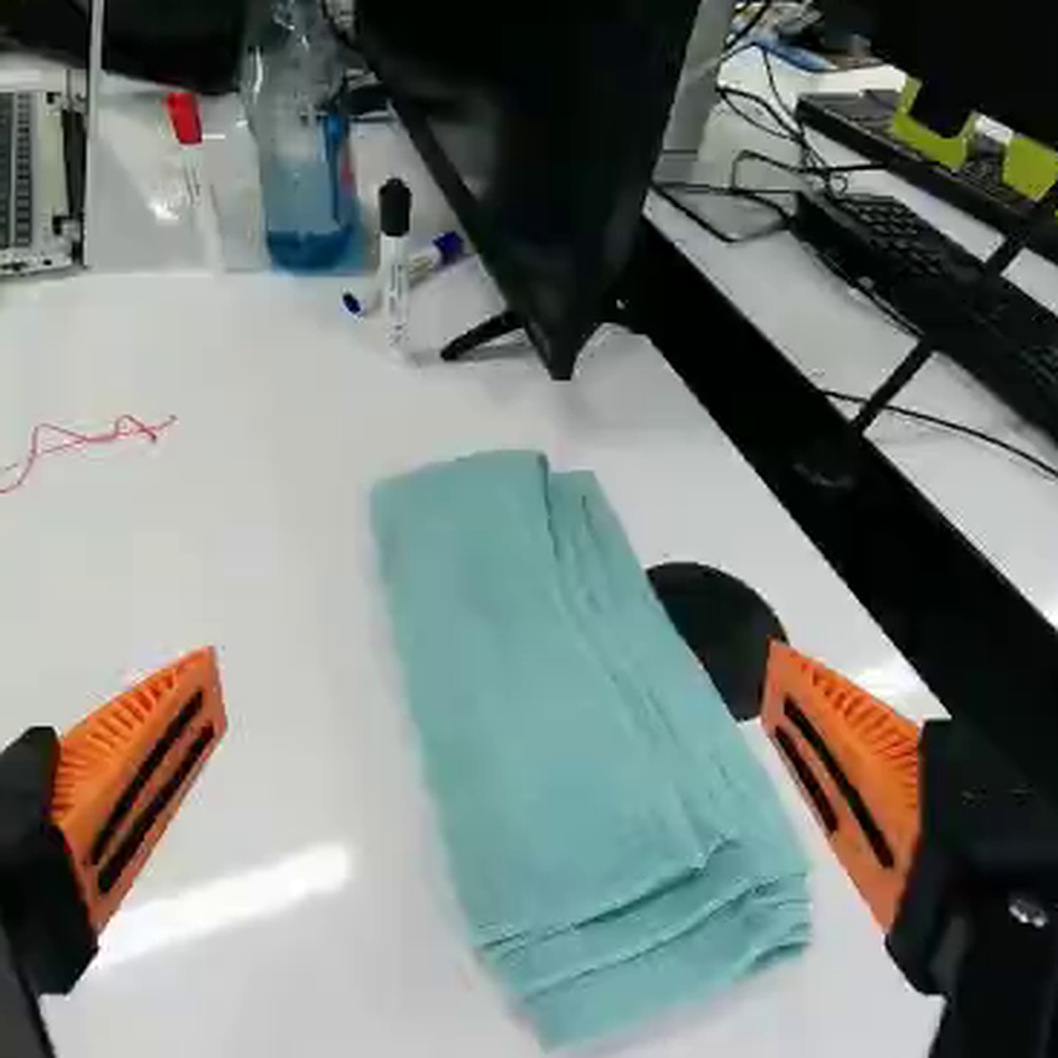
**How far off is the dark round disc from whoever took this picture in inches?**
14.0 inches

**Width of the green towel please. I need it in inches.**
5.1 inches

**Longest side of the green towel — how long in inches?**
9.8 inches

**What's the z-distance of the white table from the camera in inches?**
16.6 inches

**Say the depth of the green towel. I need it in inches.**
11.0 inches

